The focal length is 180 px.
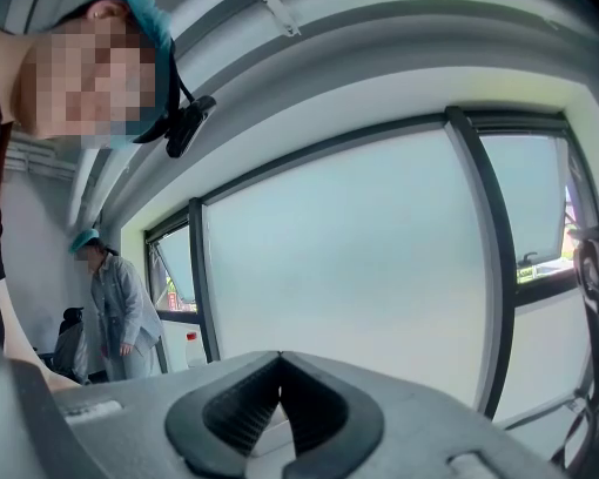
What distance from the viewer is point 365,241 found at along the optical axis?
836mm

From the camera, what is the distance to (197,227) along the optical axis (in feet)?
3.766

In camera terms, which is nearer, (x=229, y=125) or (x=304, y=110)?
(x=304, y=110)

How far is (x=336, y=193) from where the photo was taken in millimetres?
918

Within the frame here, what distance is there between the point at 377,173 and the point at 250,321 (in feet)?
3.641

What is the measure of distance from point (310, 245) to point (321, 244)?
57mm

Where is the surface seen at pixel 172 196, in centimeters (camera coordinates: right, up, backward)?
(-88.4, 32.5, -106.5)

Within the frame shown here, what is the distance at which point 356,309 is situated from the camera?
0.808 m

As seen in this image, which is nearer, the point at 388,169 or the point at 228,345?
the point at 388,169

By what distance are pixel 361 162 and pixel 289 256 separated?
2.063 feet

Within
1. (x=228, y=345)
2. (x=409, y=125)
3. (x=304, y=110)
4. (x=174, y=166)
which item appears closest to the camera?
(x=304, y=110)

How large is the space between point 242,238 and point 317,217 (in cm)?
49.8

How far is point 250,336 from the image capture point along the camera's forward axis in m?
0.998

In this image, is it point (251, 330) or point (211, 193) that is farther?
point (211, 193)

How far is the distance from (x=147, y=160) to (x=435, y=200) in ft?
5.618

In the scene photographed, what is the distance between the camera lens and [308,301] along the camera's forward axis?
0.898 meters

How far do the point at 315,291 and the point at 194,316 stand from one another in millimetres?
888

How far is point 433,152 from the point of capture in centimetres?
75.8

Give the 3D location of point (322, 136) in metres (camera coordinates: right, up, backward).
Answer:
(0.122, 0.528, -0.863)

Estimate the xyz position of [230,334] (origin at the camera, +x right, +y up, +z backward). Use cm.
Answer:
(-46.9, -64.8, -105.7)

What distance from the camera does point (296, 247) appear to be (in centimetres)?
95.9

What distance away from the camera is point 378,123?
0.799 meters

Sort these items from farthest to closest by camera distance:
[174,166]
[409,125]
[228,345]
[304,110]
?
1. [228,345]
2. [174,166]
3. [409,125]
4. [304,110]
